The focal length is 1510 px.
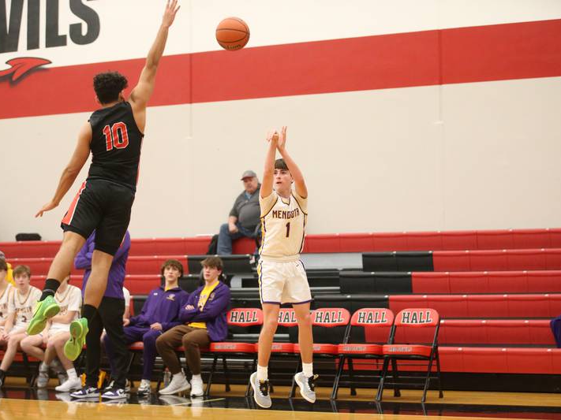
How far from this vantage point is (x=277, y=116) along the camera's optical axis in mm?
21906

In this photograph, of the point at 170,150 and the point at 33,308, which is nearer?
the point at 33,308

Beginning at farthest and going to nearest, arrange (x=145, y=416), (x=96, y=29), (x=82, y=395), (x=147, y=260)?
(x=96, y=29) → (x=147, y=260) → (x=82, y=395) → (x=145, y=416)

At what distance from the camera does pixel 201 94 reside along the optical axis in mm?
22695

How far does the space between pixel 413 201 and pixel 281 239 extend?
917 centimetres

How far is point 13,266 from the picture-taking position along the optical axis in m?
20.7

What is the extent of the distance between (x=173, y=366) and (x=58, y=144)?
35.2ft

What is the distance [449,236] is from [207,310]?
5403 mm

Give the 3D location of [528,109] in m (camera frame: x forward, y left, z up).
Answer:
(19.93, -3.26, 1.33)

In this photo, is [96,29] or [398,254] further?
[96,29]

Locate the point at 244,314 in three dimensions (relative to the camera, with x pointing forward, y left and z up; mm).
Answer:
(15006, 360, -1033)

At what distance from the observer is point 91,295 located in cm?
969

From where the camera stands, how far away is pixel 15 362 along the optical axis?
17.5 m

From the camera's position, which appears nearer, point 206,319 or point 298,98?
point 206,319

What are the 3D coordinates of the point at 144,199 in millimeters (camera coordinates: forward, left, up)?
(23111, 2074, 157)

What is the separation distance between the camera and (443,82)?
20.5 m

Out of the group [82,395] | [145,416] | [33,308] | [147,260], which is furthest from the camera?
[147,260]

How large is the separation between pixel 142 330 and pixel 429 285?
3.41 meters

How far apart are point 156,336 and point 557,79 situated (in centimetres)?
788

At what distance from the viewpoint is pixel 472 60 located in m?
20.4

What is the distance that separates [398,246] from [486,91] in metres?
2.56

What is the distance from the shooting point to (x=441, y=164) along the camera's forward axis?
20406 mm

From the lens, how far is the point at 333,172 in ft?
70.1
